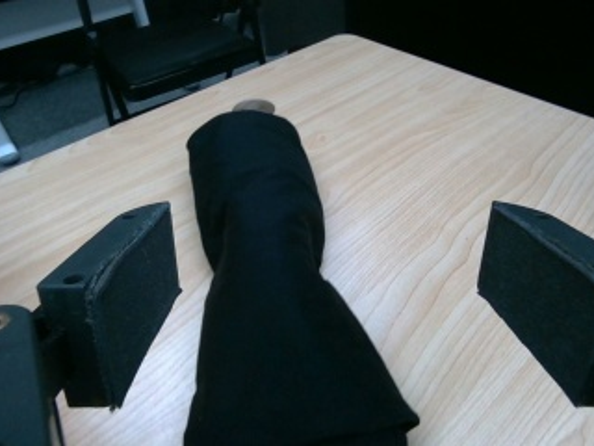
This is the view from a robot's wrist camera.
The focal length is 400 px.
Q1. How much larger is the depth of the surface at column 232, row 183 than that of the cloth at column 275, row 307 (millimeters)? A rough figure will do. Tell me briefly.
A1. About 63 mm.

Q2. How much distance separates the camera from the surface at column 472, row 268 (millimeters)? A rough figure will do. Tell me briefly.
A2. Looks like 296 mm.

Q3. Guess how far the surface at column 23, row 134 is from the lens. Use millimeters. A rough figure will do. Answer in a sentence.
A3. That's 1624 mm.

Q4. Now find how far the cloth at column 275, row 307 is from the surface at column 232, row 183. Use millimeters. A rough figure will do. Tell me briefly.
A4. Straight line: 100 mm.

